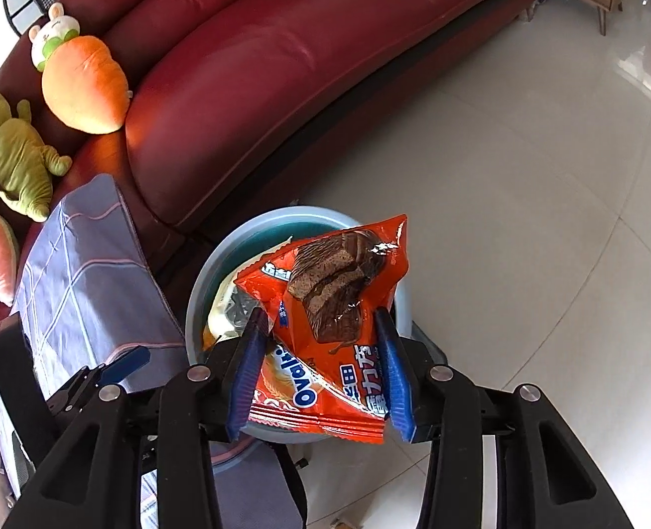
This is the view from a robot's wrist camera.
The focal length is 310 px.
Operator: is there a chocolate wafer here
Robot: yes
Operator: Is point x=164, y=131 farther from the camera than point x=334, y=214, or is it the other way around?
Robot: point x=164, y=131
